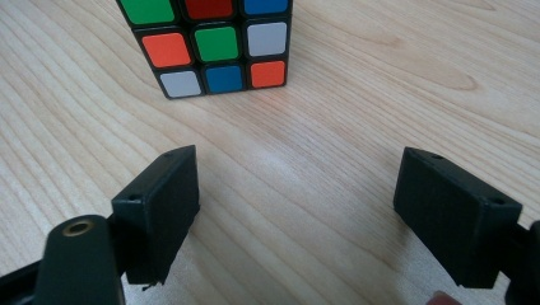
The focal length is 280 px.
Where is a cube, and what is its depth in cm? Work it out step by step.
Position in the image: (214, 42)
Edge pixels: (142, 49), (288, 49)
Size in the image = 288 - 142 = 146 px
Actual size ≈ 5.0 cm
Depth = focal length · actual size / size in the image = 280 · 5.0 / 146 = 9.6 cm
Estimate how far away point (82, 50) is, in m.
0.143
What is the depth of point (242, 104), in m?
0.125
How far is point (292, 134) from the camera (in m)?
0.117
